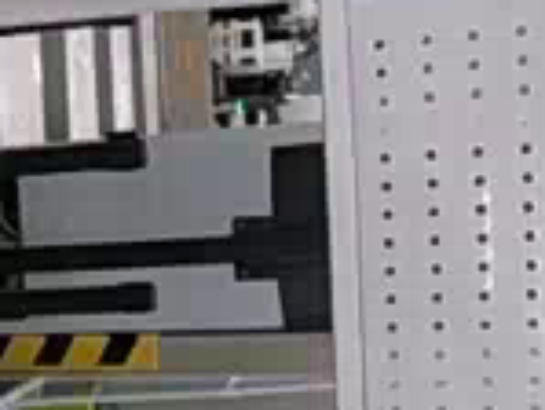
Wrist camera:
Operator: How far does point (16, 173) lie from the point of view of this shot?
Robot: Its depth is about 65.2 inches.
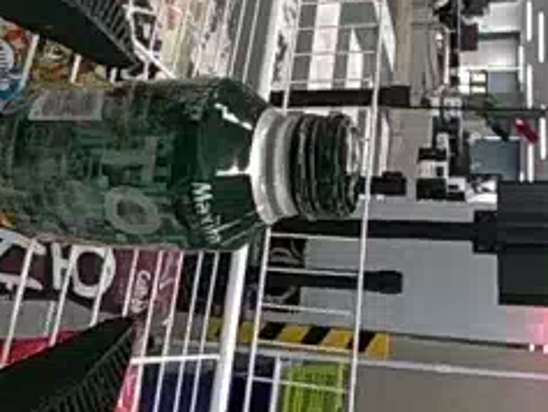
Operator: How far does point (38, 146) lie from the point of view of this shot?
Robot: Its depth is about 7.3 inches.
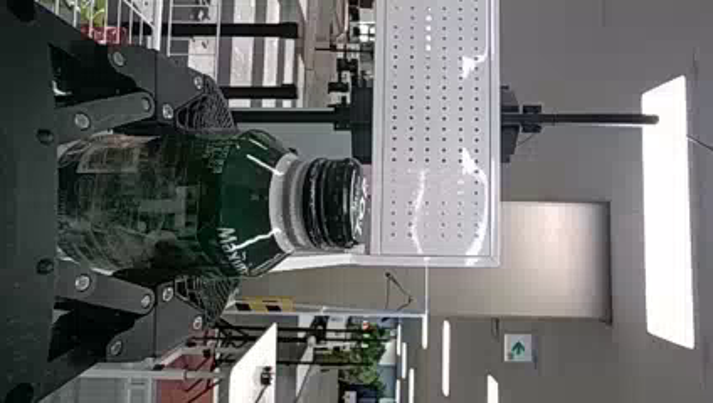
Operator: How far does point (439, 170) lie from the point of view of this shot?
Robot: Its depth is about 21.5 inches.
